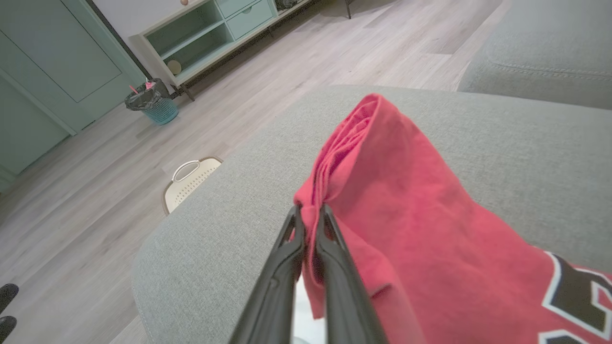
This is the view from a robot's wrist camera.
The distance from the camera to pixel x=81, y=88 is 222 cm.
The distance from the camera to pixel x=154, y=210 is 107 cm.
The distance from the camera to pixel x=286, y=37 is 205 cm.
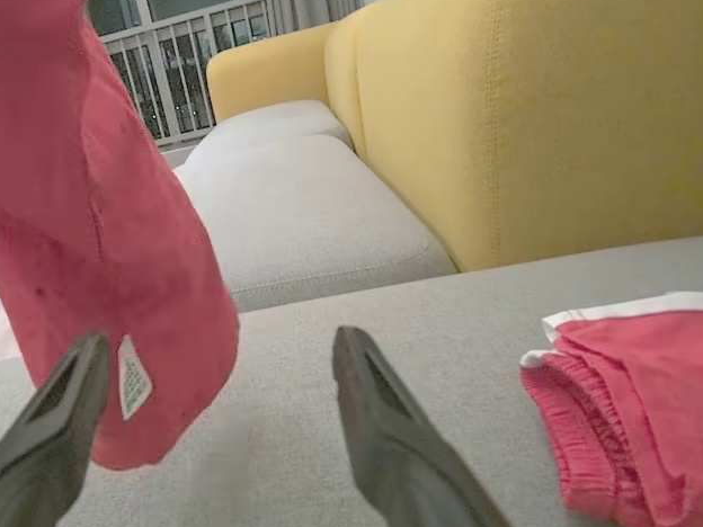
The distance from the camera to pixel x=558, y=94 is 64 cm.
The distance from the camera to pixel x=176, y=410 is 25 cm.
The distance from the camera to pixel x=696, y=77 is 65 cm.
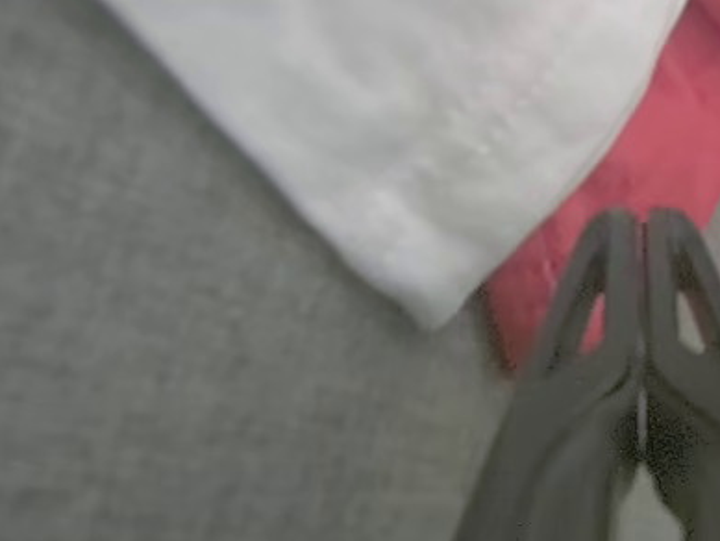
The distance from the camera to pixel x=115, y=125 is 9 cm.
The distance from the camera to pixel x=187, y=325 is 9 cm.
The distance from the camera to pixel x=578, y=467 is 7 cm.
